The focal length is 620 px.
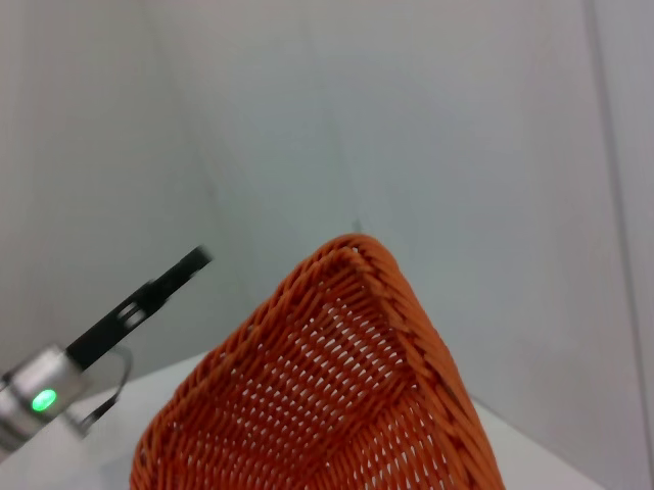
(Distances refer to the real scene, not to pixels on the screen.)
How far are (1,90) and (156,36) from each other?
26.3 cm

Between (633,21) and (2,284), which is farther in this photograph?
(2,284)

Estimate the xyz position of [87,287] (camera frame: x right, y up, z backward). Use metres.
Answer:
(-0.417, -0.069, -1.056)

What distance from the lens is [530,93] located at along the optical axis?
0.38 metres

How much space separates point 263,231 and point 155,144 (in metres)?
0.24

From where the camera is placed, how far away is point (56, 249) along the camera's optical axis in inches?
40.33

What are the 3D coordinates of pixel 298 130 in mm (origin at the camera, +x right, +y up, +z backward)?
(-45, 149, -791)

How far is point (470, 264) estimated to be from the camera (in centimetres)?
54.2

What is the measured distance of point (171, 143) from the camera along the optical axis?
43.16 inches

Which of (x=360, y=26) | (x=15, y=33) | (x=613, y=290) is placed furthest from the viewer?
(x=15, y=33)

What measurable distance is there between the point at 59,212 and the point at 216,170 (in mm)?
277

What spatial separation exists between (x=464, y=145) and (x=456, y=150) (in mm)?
14

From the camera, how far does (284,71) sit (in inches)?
29.96

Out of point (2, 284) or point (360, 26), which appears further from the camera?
point (2, 284)

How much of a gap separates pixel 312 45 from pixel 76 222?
0.57 metres

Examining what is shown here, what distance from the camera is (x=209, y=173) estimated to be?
3.772 feet

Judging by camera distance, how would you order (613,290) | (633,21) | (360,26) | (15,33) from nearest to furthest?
(633,21), (613,290), (360,26), (15,33)

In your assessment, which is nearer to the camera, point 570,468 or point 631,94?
point 631,94

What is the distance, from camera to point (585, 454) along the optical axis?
49.0 cm

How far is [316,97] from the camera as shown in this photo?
70.5 cm

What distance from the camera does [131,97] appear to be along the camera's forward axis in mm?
1050

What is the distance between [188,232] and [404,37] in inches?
28.63

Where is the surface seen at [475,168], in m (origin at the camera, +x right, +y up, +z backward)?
(0.109, 0.060, -0.477)
